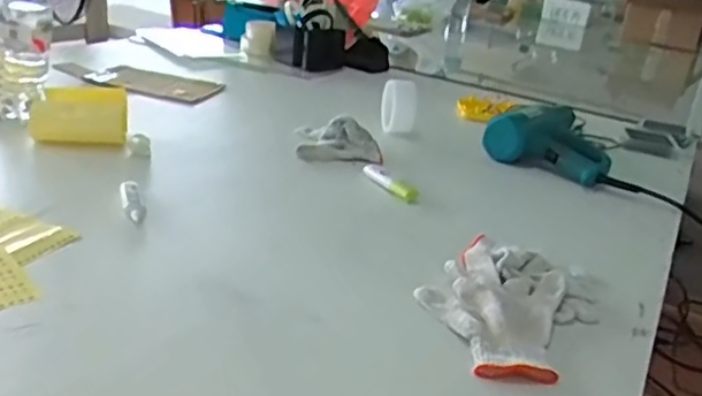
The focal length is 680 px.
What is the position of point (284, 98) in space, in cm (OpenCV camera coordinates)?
(-13.8, -20.8, 142.1)

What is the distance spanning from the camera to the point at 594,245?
3.044 feet

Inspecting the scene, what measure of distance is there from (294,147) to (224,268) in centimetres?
36.2

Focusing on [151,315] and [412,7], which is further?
[412,7]

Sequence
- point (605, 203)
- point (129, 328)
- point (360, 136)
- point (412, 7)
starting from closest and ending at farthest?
1. point (129, 328)
2. point (605, 203)
3. point (360, 136)
4. point (412, 7)

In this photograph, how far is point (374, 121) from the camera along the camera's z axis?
4.186ft

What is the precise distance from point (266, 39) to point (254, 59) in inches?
2.32

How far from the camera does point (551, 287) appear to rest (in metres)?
0.682

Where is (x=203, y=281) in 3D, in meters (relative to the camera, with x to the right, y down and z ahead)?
(-0.148, 0.084, 0.684)

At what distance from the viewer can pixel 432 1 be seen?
2.685 m

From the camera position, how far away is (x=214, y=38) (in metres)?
1.789

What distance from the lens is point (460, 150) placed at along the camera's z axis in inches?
44.27

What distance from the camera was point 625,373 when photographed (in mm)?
621

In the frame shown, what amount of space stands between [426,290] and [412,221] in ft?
0.731

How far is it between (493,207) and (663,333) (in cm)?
72.2

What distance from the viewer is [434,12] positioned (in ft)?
8.893

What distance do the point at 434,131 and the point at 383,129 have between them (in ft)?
0.307

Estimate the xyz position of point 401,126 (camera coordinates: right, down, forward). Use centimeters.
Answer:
(8.6, -12.3, 116.5)

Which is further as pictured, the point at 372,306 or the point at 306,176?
the point at 306,176

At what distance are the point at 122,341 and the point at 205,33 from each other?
1.354m

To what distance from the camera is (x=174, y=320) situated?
0.622 meters

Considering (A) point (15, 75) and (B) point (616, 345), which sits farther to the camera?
(A) point (15, 75)

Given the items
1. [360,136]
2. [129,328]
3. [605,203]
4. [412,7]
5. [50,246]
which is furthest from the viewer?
[412,7]
